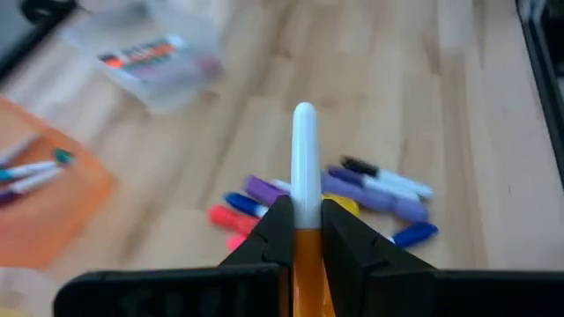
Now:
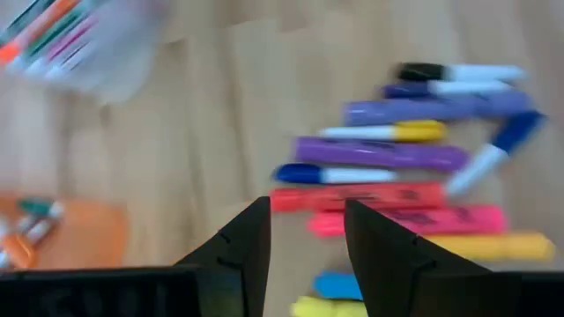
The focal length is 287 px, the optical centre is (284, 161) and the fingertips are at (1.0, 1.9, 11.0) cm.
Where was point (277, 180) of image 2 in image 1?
[224, 200]
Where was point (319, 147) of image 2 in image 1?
[262, 188]
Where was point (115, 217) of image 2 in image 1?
[107, 183]
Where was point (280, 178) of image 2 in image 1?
[228, 200]
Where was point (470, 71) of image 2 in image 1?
[393, 177]
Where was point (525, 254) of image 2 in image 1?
out of view
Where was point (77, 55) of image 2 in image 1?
[149, 77]
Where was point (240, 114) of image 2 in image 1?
[227, 149]
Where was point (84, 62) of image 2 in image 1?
[150, 82]
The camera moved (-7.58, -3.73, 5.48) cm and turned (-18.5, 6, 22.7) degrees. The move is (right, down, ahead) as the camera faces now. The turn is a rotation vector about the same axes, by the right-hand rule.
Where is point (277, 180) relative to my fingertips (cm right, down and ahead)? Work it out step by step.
Match in image 1: (224, 200)
Lens distortion: small
Corrected for the turn = (224, 200) rotated by (18.5, -6, -22.7) degrees = (195, 136)
Disparity in x = 195 - 277 = -82 px
Pixels from centre = 195 - 284 = -89 px
Depth = (focal length * move right - pixels from centre * move ahead) / disparity = (287 * (-7.58) - (-89) * 5.48) / (-82) = (-2175.46 - (-487.72)) / (-82) = -1687.74 / (-82) = 20.6 cm
Right of the camera = (x - centre x) * depth / focal length = (277 - 284) * 20.6 / 287 = -0.5 cm
Down from the camera = (y - centre y) * depth / focal length = (180 - 161) * 20.6 / 287 = 1.4 cm
From the fingertips = (right, down, depth) - fingertips = (-0.5, 1.4, 20.6) - (1.0, 1.9, 11.0) = (-1.5, -0.5, 9.6) cm
Would closing now pinch that exact spot? no
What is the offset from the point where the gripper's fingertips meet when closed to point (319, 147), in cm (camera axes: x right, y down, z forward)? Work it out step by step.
Match in image 1: (262, 188)
Lens distortion: small
Corrected for the turn = (262, 188) rotated by (18.5, -6, -22.7) degrees = (225, 109)
Disparity in x = 225 - 319 = -94 px
Pixels from centre = 225 - 284 = -59 px
Depth = (focal length * move right - pixels from centre * move ahead) / disparity = (287 * (-7.58) - (-59) * 5.48) / (-94) = (-2175.46 - (-323.32)) / (-94) = -1852.14 / (-94) = 19.7 cm
Right of the camera = (x - centre x) * depth / focal length = (319 - 284) * 19.7 / 287 = 2.4 cm
Down from the camera = (y - centre y) * depth / focal length = (147 - 161) * 19.7 / 287 = -1.0 cm
From the fingertips = (right, down, depth) - fingertips = (2.4, -1.0, 19.7) - (1.0, 1.9, 11.0) = (1.4, -2.9, 8.7) cm
Would closing now pinch that exact spot? no
